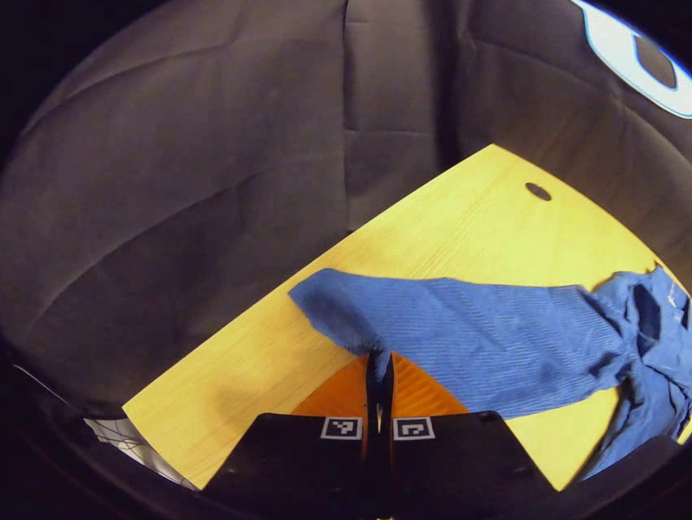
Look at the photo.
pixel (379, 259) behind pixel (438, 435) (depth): 17.7cm
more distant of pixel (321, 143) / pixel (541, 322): Pixel (321, 143)
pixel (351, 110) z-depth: 52.6cm
